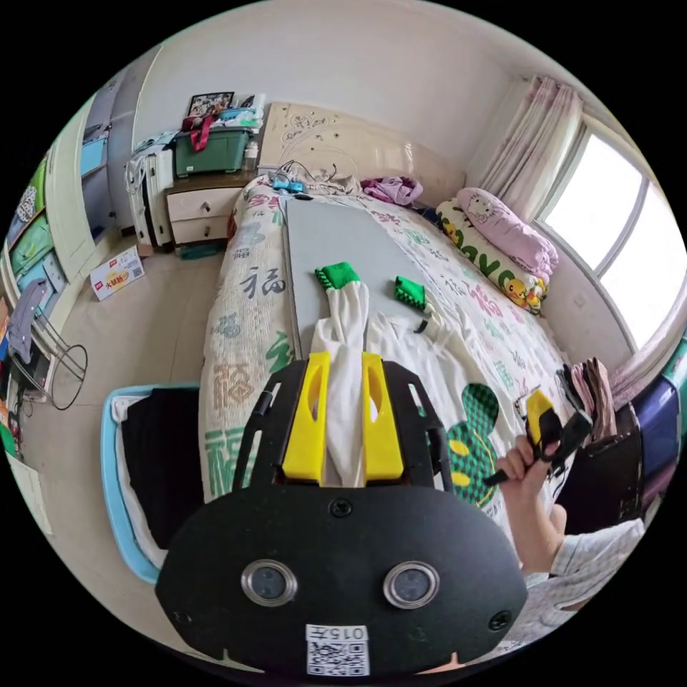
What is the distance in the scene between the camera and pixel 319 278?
0.469 meters

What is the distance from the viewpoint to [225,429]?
253 mm

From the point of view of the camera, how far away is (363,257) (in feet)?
2.022

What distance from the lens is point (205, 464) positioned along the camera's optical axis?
21.9 cm

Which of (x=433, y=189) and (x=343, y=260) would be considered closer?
(x=343, y=260)

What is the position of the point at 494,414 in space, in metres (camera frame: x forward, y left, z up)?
(0.379, -0.343, -0.150)

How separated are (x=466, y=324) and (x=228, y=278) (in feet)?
2.239

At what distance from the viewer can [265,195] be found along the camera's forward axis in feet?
2.562

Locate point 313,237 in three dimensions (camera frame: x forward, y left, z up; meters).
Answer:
(0.610, 0.118, 0.382)

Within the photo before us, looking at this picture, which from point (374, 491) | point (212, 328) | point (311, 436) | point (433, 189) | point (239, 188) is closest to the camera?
point (374, 491)

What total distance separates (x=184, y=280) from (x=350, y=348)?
4.108 feet

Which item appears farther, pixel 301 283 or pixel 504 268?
pixel 504 268

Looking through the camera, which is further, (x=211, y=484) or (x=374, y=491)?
(x=211, y=484)

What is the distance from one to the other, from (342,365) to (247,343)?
0.181 meters

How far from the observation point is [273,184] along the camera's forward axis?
2.856 feet

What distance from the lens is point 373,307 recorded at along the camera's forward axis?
474mm

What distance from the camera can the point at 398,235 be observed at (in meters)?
0.890

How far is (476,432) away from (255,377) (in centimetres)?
44.5

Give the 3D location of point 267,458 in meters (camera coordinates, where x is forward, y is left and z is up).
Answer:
(0.063, 0.029, -0.039)

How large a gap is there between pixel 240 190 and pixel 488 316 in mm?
1423

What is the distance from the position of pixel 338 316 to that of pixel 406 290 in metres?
0.230

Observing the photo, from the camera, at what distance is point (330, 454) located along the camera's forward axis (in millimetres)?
258

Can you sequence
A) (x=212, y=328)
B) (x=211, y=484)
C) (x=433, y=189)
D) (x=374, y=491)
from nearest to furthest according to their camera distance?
(x=374, y=491) < (x=211, y=484) < (x=212, y=328) < (x=433, y=189)
